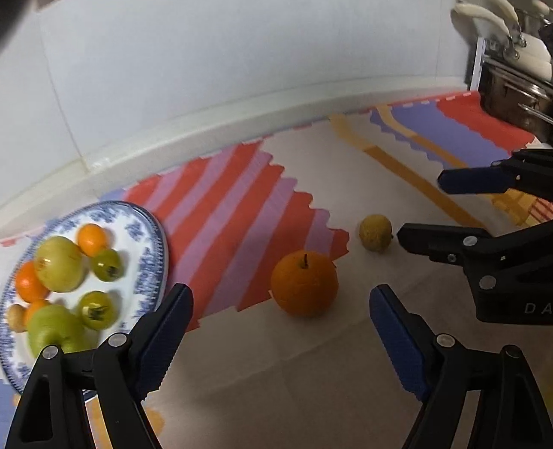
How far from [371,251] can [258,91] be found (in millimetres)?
223

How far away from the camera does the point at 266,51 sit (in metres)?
0.254

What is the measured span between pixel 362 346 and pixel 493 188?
0.134 meters

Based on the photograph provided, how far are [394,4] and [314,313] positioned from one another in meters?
0.418

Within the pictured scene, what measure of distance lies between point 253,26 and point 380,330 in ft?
0.979

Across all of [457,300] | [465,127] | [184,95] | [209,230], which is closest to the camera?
[457,300]

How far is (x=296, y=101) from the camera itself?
304 mm

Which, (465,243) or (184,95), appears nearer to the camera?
(465,243)

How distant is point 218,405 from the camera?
0.121 metres

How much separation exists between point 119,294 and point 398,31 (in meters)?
0.479

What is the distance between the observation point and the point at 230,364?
139mm

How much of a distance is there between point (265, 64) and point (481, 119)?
41.7cm

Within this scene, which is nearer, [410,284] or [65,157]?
[410,284]

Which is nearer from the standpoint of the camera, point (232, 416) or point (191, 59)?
point (232, 416)

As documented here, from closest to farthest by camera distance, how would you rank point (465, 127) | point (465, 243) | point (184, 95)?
point (465, 243), point (184, 95), point (465, 127)

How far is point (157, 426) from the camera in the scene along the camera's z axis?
0.109m

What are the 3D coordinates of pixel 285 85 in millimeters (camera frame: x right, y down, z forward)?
(10, -172, 292)

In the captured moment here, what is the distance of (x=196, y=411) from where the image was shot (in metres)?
0.118

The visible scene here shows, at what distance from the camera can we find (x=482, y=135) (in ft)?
1.058

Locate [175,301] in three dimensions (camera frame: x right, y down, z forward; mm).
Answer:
(-40, 31, 97)

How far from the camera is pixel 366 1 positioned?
24.4 centimetres

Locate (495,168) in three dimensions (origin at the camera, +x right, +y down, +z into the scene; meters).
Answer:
(0.142, -0.035, 0.124)

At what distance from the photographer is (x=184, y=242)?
21.3cm
